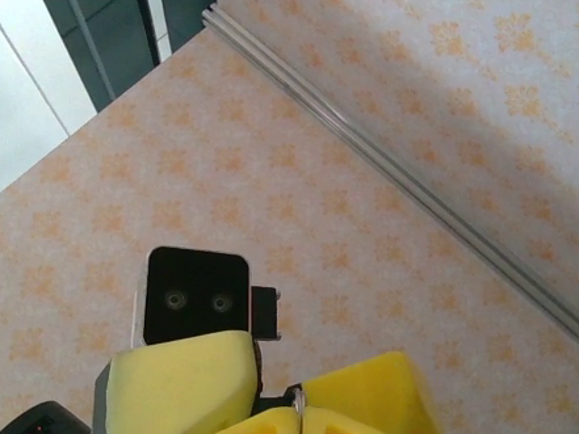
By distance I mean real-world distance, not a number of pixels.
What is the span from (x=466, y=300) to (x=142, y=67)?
2.76 metres

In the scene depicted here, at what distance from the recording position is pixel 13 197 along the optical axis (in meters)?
0.83

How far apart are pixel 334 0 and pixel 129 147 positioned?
1.347ft

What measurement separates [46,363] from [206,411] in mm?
758

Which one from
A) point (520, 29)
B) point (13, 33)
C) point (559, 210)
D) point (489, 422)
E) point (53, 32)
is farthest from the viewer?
point (53, 32)

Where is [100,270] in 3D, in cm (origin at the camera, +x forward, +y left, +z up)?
(80.8, 29.6, -8.5)

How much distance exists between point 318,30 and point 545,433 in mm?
738

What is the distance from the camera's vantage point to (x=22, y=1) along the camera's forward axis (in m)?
2.05

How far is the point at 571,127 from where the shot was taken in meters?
0.60

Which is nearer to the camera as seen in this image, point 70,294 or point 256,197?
point 70,294

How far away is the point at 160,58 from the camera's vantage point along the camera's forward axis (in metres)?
2.89

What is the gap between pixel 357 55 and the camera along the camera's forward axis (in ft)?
2.59

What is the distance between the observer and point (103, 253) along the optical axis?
0.82m

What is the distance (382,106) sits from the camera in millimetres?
835

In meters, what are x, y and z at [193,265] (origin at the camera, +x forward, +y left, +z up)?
(0.207, 0.038, -0.020)

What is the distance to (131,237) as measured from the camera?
2.727 feet

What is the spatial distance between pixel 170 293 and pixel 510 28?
1.743ft

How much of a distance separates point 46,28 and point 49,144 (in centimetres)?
66.8

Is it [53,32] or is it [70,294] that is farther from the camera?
[53,32]

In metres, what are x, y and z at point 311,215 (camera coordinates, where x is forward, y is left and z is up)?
(0.875, -0.038, 0.002)

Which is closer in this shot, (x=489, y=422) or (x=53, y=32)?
(x=489, y=422)

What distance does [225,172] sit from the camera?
88.5cm

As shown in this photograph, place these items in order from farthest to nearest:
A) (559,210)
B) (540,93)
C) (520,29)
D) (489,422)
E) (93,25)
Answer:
(93,25) > (489,422) > (559,210) > (540,93) > (520,29)
